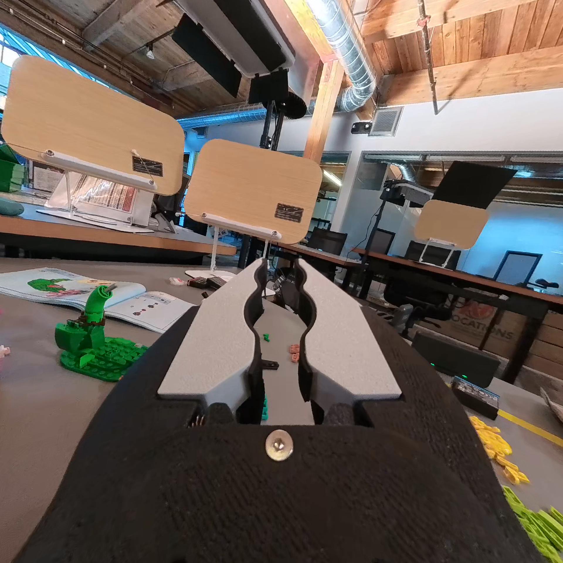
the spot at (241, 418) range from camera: 0.215 m
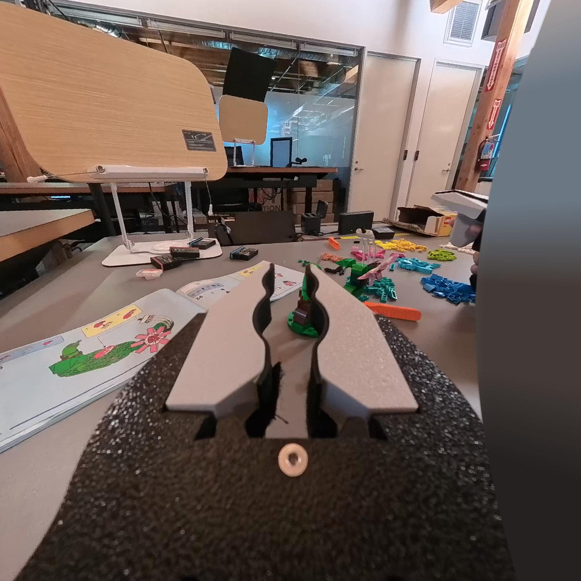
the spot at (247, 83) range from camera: 1.410 m
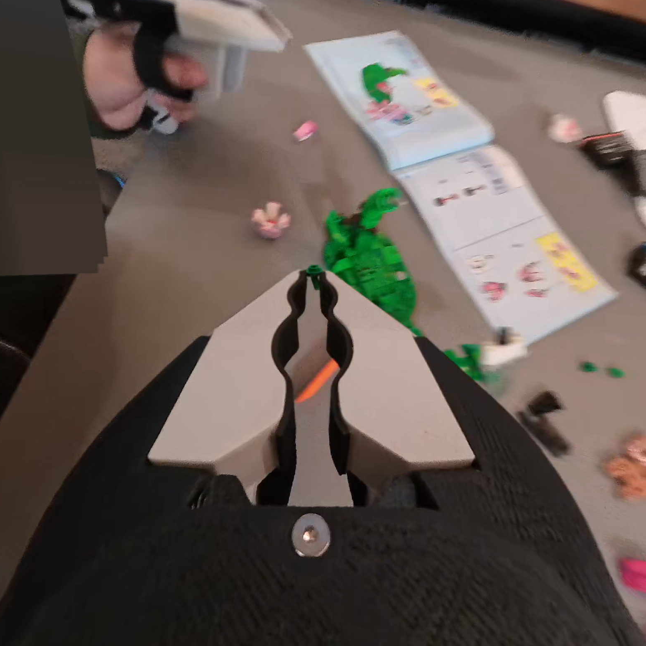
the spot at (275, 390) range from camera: 0.080 m
